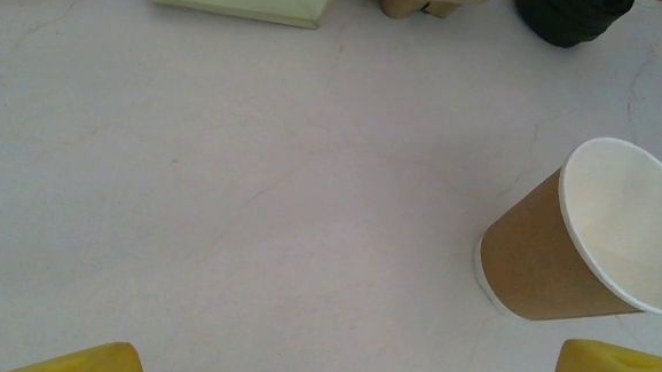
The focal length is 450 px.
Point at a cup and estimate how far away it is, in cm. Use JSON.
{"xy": [606, 238], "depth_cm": 25.6}
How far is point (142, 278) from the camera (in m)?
0.213
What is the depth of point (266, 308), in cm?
22.6
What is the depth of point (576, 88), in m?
0.385
